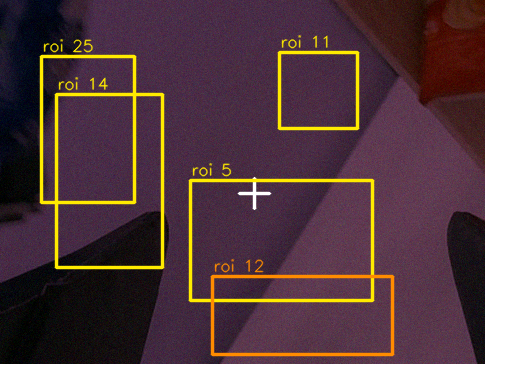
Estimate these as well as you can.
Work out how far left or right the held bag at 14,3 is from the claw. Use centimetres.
Left: 13.3 centimeters.
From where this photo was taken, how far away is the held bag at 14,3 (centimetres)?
22.4 centimeters.
